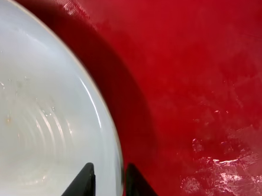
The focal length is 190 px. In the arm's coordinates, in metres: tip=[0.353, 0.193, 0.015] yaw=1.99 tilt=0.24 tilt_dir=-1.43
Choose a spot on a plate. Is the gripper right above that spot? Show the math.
Plate: at (11, 119)
Spot straight below the gripper: (115, 154)
Offset right in the image ≈ -0.069 m
Offset up in the image ≈ 0.011 m
Image right, in the arm's axes = (cos(yaw), sin(yaw)) = (cos(1.99), sin(1.99)) = (-0.407, 0.913)
Image up, in the arm's axes = (-sin(yaw), cos(yaw)) = (-0.913, -0.407)
Move = offset right * image right + offset up * image up = -0.069 * (-0.407, 0.913) + 0.011 * (-0.913, -0.407) = (0.018, -0.067) m
New position = tip + move = (0.353, 0.193) + (0.018, -0.067) = (0.371, 0.126) m
Length of the move = sqrt(0.018^2 + (-0.067)^2) = 0.069 m
Lined up (within 0.02 m)? 0.069 >= 0.02, so no
